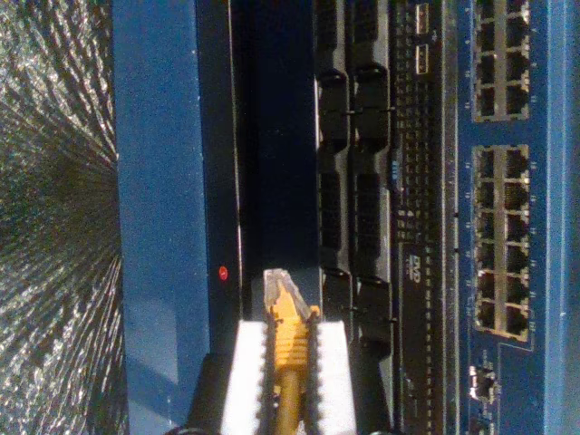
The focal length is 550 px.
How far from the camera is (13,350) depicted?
31.0 centimetres

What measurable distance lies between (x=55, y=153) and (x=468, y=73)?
226mm

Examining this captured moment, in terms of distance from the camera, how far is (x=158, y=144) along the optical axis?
359 millimetres

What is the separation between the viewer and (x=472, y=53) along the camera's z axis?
0.247 m

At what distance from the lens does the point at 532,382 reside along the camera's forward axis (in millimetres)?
242

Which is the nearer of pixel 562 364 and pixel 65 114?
pixel 562 364

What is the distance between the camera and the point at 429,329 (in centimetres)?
26.7

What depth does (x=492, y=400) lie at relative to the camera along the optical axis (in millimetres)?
257

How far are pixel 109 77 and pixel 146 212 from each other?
3.38 inches

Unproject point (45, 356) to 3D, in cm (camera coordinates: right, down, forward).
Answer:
(-14.6, 8.2, 32.3)

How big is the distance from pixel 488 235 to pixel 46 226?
9.40 inches

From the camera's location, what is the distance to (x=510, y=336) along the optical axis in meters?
0.248

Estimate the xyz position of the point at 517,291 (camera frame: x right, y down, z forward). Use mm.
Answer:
(97, 33, 243)

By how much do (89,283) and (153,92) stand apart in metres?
0.125

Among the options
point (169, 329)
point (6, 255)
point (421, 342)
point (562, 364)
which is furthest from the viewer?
point (169, 329)

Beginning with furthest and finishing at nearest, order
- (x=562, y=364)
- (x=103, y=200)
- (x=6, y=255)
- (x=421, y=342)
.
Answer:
(x=103, y=200), (x=6, y=255), (x=421, y=342), (x=562, y=364)

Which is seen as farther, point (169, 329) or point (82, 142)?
point (169, 329)

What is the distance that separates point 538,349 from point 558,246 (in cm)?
4.5

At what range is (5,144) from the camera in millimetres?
299

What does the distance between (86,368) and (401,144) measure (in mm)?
232

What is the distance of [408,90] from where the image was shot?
265 mm

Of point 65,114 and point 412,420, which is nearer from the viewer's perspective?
point 412,420

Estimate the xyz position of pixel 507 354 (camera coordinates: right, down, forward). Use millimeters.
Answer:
(95, 63, 250)
